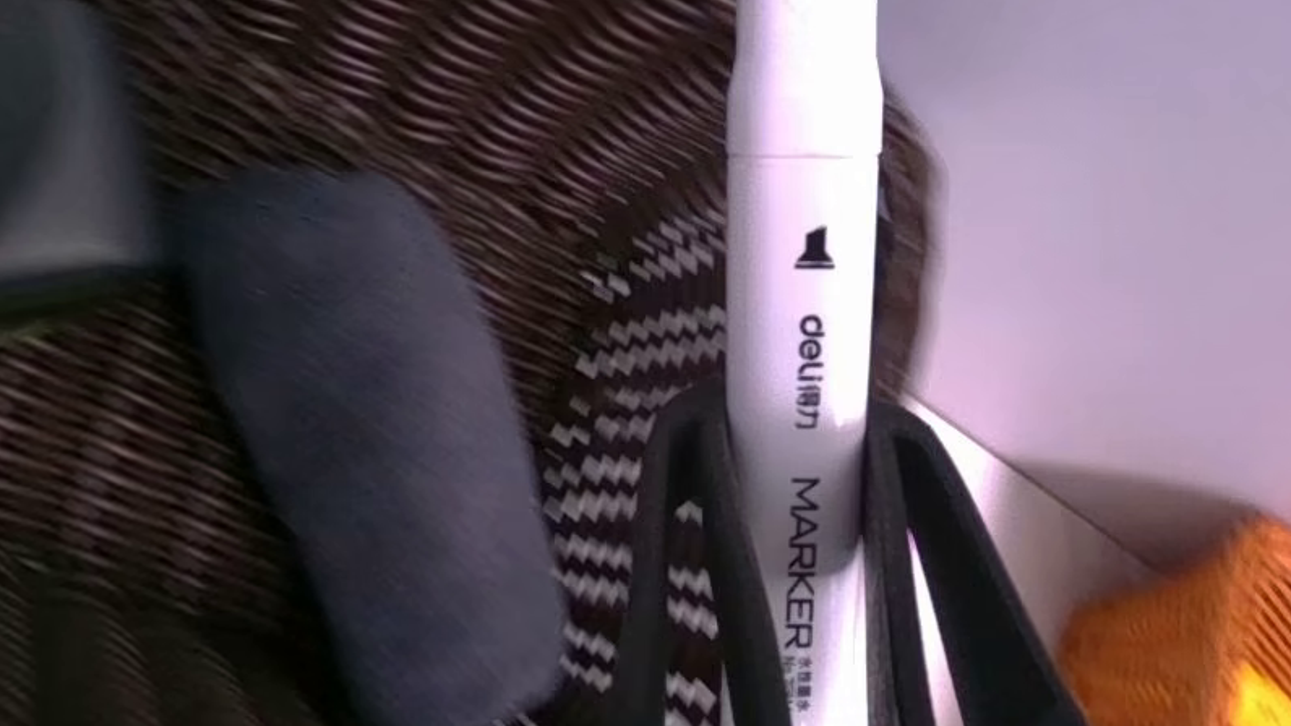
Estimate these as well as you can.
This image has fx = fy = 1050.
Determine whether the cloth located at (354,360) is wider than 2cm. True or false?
True

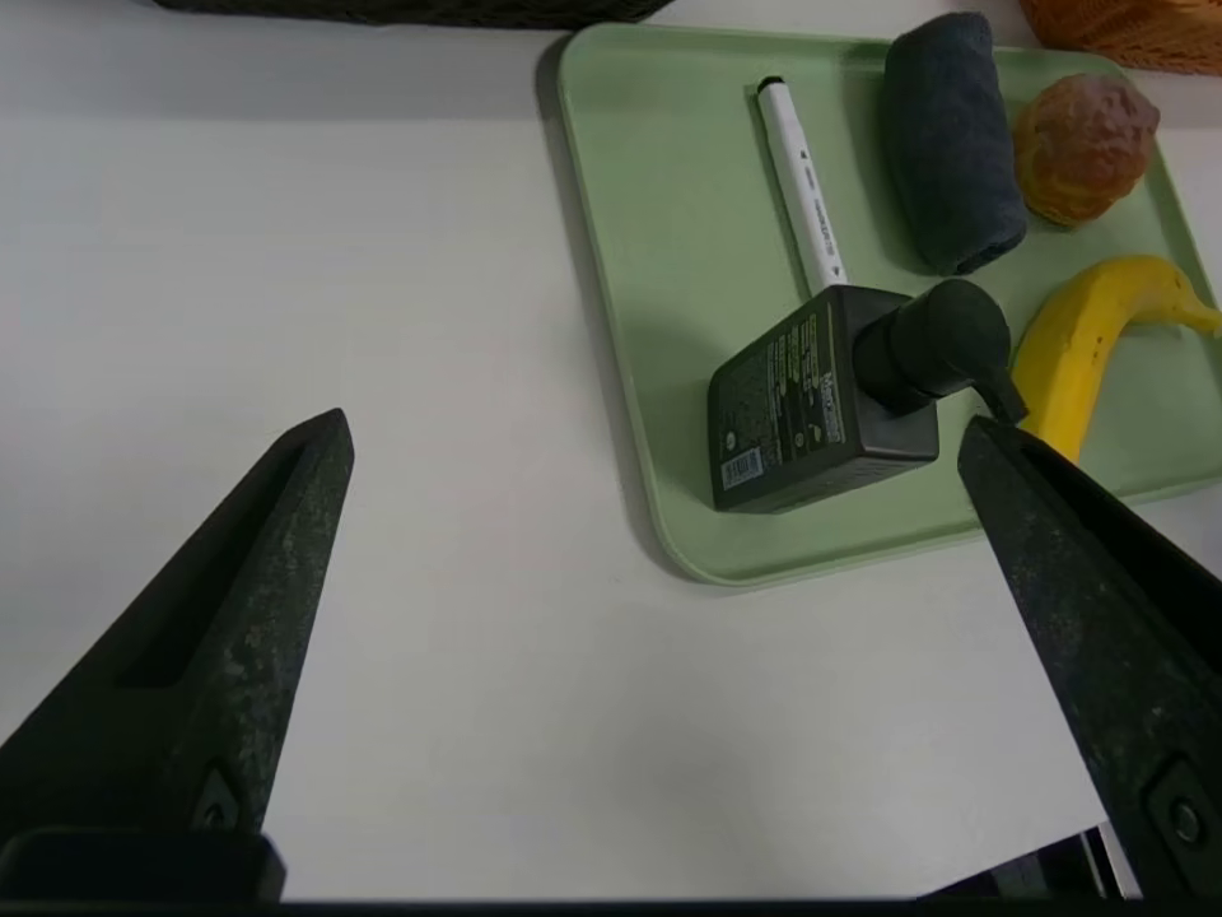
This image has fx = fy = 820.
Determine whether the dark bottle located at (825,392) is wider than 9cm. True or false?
False

